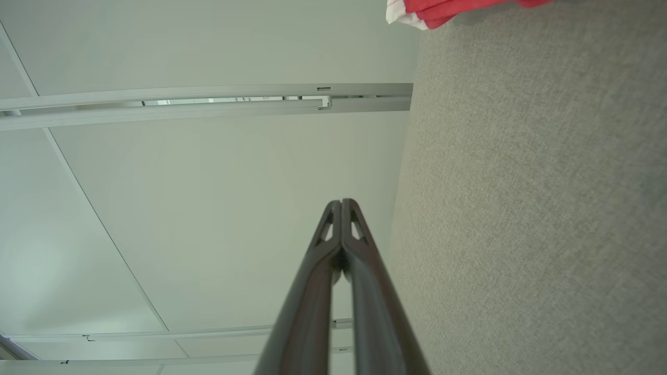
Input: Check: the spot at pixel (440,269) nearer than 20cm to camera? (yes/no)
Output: no
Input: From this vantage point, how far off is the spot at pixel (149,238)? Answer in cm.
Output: 86.6cm
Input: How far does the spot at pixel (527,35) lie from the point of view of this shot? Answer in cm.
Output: 14.9cm
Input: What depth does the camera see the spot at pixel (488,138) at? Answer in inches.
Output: 7.5in
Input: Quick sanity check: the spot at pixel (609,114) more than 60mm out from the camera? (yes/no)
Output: yes
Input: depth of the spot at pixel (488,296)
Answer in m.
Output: 0.195m
